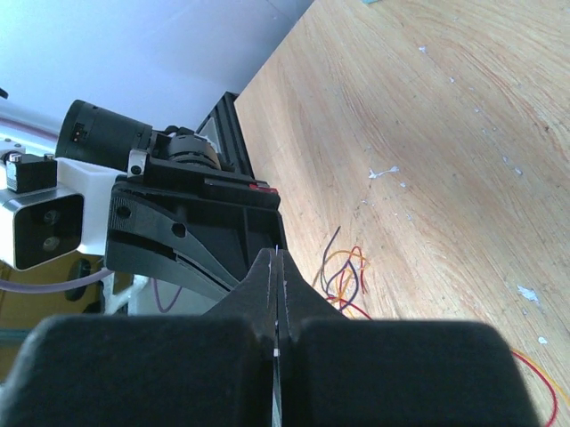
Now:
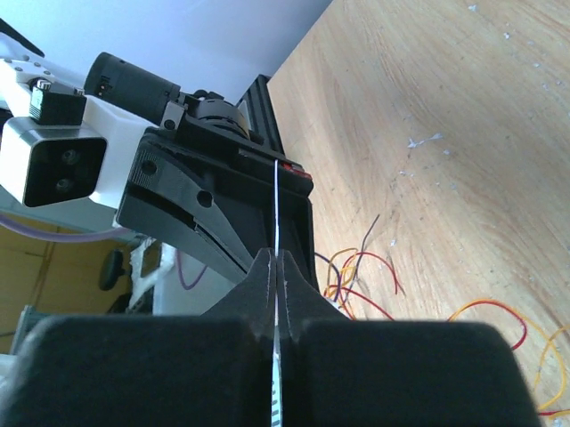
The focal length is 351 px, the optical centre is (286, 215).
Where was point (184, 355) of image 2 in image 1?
on the gripper
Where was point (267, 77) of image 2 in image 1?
[234, 95]
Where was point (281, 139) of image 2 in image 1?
[250, 159]
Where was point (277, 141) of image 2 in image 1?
[246, 161]
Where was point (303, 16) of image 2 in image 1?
[267, 37]
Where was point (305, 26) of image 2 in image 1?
[270, 46]
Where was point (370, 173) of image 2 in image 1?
[335, 201]
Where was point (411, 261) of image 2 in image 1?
[374, 287]
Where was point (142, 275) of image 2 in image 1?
[115, 292]
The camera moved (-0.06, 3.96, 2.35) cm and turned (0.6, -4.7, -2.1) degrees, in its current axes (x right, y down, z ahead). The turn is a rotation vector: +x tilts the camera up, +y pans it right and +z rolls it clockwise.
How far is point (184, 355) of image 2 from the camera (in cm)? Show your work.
In image 1: it moves with the camera, so can't triangulate
Depth ≈ 3.4 cm
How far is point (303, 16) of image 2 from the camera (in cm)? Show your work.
In image 1: (267, 37)
Lens distortion: small
With the camera's turn undone = (267, 37) rotated by (-0.6, 4.7, 2.1) degrees = (302, 42)
Shift in y = 42 - 16 = 26 px
Pixels from centre = 42 - 215 = -173 px
Depth = (focal length · move down - pixels from centre · move ahead) / shift = (351 · 3.96 - (-173) · 2.35) / 26 = (1389.96 - (-406.55)) / 26 = 1796.51 / 26 = 69.1 cm
